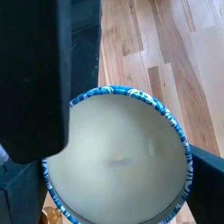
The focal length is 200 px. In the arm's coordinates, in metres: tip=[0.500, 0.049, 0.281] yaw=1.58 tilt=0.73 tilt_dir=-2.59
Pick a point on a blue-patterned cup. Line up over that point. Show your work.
Blue-patterned cup: pixel (118, 155)
Going straight down, the gripper lands at: (116, 146)
Gap right in the picture ≈ 0.004 m
Gap up in the picture ≈ -0.005 m
Picture right, in the arm's axes = (cos(yaw), sin(yaw)) = (cos(1.58), sin(1.58)) = (-0.009, 1.000)
Picture up, in the arm's axes = (-sin(yaw), cos(yaw)) = (-1.000, -0.009)
Move = gap right × picture right + gap up × picture up = 0.004 × (-0.009, 1.000) + (-0.005) × (-1.000, -0.009) = (0.005, 0.004) m
Target = tip + move = (0.500, 0.049) + (0.005, 0.004) = (0.505, 0.053) m
Length of the move = √(0.005² + 0.004²) = 0.006 m
Lined up already (within 0.02 m)? 0.006 < 0.02, so yes
